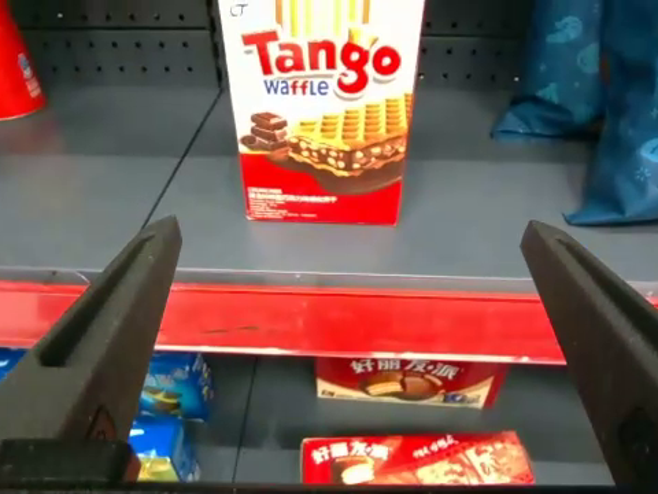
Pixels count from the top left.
How far into the scene is point (579, 78), counting from the camera, in centimeters?
Answer:
36.3
From the camera's point of view, is point (19, 44) or the red strip at (340, 323) farther away?
Answer:
point (19, 44)
is point (61, 55) behind the wafer box at (325, 110) depth-wise
Answer yes or no.
Answer:
Yes
Which is farther away in this picture, point (73, 85) or the blue bags at (655, 110)?
Answer:
point (73, 85)
Camera distance of point (211, 41), in centimeters?
Answer:
46.4
At what distance from the camera does point (410, 258) appear, in centimeters?
Answer:
27.8
Along the viewing direction, how far away is point (350, 117), in centimeters?
Answer:
26.8
Find the real distance, not the image one, between point (350, 117) and point (579, 78). In centimeters, please.
Answer:
22.1
